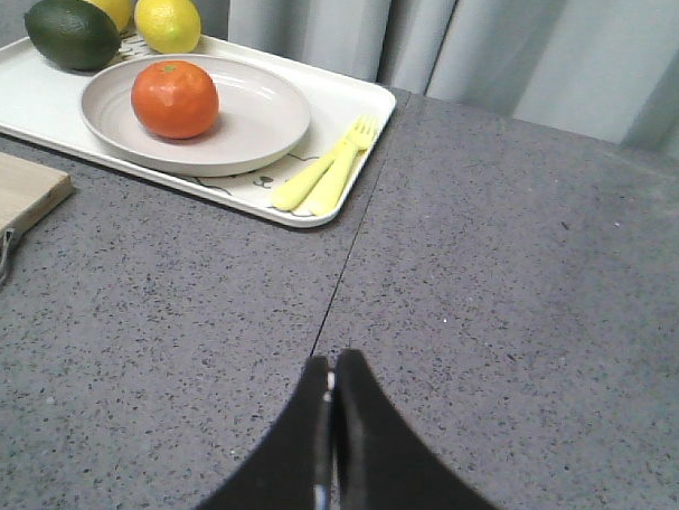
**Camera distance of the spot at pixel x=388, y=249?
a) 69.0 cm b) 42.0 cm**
b) 42.0 cm

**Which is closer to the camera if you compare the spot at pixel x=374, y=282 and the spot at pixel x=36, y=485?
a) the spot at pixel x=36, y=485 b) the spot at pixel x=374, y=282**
a) the spot at pixel x=36, y=485

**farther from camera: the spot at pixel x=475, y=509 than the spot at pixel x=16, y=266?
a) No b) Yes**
a) No

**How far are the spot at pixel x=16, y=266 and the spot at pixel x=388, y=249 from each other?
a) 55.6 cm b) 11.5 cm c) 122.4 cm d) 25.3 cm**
d) 25.3 cm

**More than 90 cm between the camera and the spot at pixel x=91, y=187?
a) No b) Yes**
a) No

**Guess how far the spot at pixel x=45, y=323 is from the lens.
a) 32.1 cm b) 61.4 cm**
a) 32.1 cm

